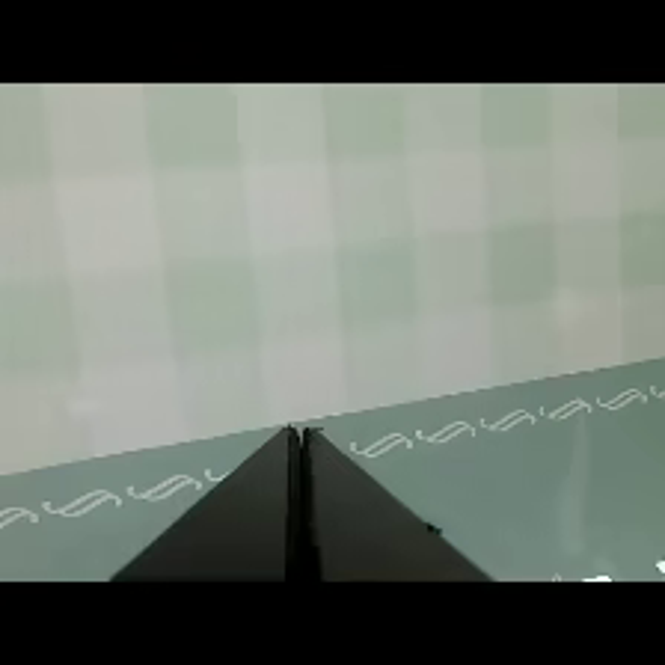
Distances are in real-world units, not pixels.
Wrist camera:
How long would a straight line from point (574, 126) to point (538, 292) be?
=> Looks like 8cm.
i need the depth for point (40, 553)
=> Somewhere near 31cm.
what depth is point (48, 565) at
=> 31cm or so.
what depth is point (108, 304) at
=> The camera is 30cm from point (108, 304).
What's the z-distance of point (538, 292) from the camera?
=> 36cm.
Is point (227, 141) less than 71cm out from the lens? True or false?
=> true
